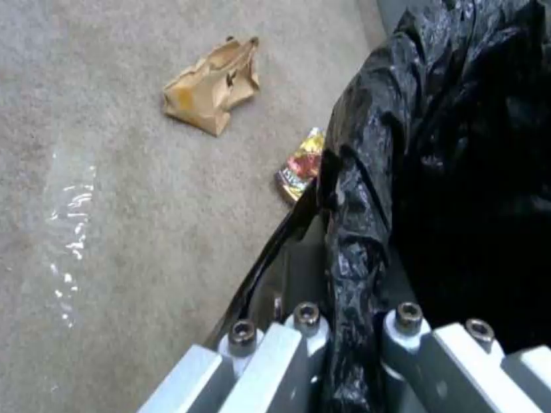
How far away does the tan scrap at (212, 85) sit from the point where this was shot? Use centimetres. The depth is 50.1 centimetres.
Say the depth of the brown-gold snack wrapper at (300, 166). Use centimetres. Estimated at 57.9 centimetres.
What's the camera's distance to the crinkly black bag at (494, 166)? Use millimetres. I'd estimate 183 millimetres.
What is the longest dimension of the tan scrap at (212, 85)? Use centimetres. Best guess, 17.5 centimetres.
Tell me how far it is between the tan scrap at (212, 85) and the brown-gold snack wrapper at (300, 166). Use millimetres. Close to 176 millimetres.
